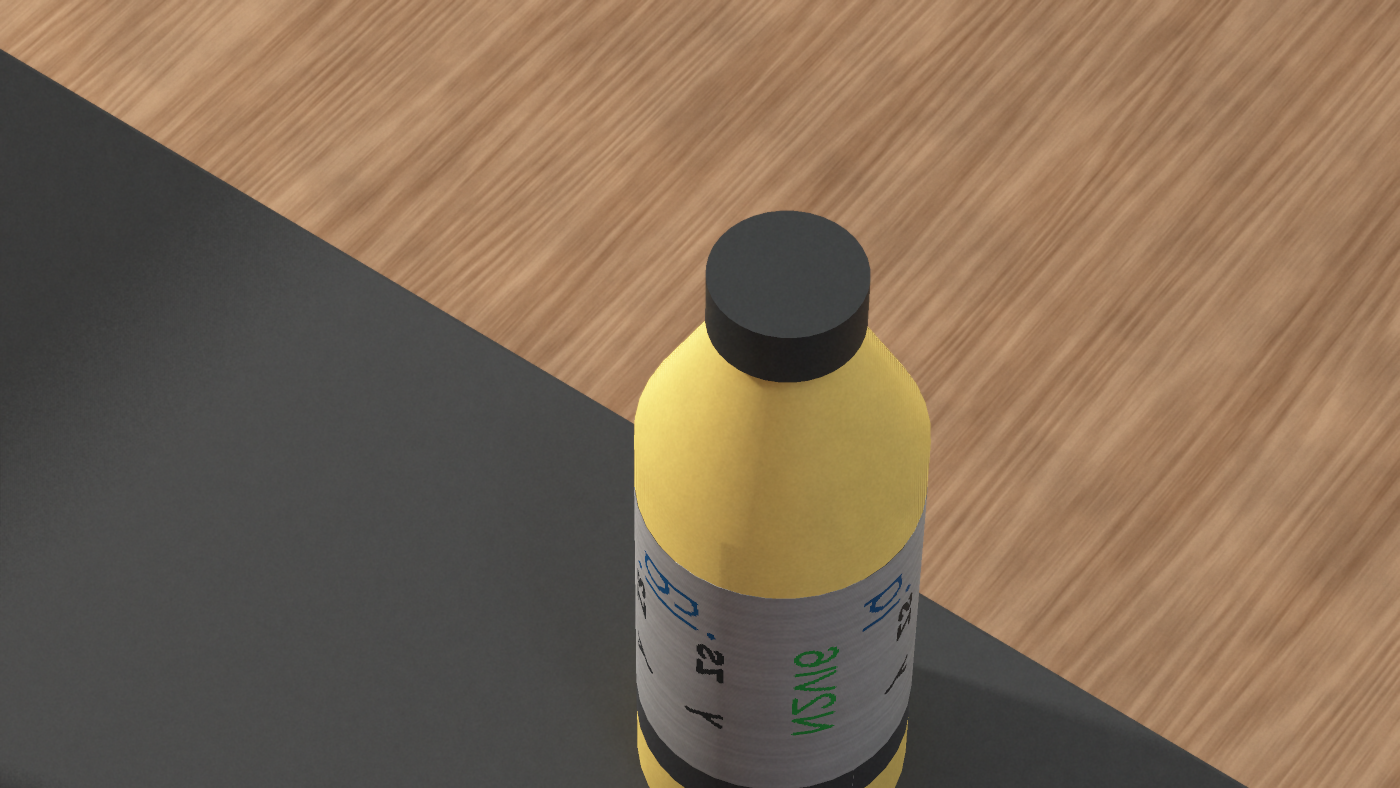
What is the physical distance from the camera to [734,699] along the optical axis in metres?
0.814

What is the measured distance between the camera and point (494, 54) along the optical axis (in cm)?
225.0

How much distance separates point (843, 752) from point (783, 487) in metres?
0.087

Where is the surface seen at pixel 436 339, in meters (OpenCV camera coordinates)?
(-0.060, -0.012, 0.940)

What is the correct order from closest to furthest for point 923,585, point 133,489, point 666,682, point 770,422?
point 770,422 → point 666,682 → point 133,489 → point 923,585

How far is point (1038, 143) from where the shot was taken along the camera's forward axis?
2.213 meters

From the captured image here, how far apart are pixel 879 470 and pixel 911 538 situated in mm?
26

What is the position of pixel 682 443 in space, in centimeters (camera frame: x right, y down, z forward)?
(-0.3, 0.9, 77.3)

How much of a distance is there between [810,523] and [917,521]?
0.105 feet

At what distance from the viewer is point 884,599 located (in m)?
0.799

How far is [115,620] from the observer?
0.892 metres

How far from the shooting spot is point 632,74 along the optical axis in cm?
224.1

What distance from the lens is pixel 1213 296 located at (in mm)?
2149

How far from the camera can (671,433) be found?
0.776 meters

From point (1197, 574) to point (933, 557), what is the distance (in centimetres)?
13.0

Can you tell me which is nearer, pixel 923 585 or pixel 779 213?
pixel 779 213

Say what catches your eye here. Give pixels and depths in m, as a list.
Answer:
- bottle (778, 525): 0.770 m

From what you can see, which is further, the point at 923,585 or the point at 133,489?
the point at 923,585
